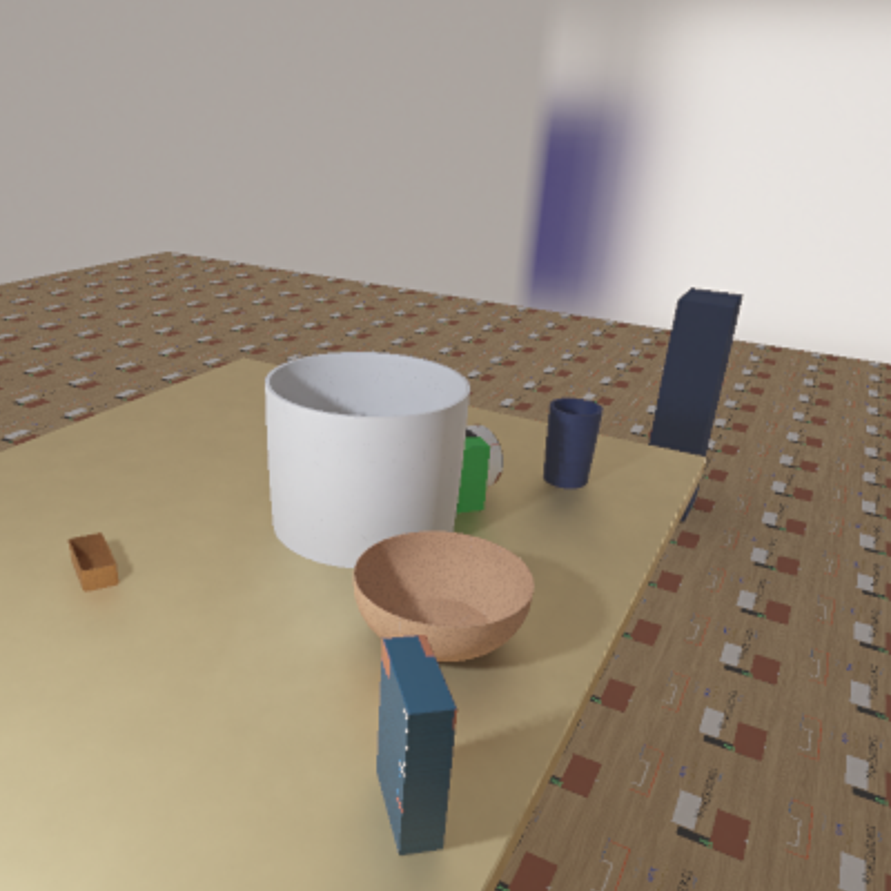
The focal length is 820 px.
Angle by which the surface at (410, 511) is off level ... 88°
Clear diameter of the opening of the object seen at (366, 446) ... 22 cm
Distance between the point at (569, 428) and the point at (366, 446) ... 36 cm
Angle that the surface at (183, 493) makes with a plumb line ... 90°
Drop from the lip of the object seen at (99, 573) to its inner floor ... 2 cm
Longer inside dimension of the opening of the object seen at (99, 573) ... 7 cm
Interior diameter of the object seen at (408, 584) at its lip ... 17 cm
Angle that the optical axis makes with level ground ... 22°
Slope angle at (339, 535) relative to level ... 87°
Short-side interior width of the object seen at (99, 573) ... 3 cm
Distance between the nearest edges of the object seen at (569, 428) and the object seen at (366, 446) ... 16 cm
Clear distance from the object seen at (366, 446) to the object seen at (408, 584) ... 4 cm
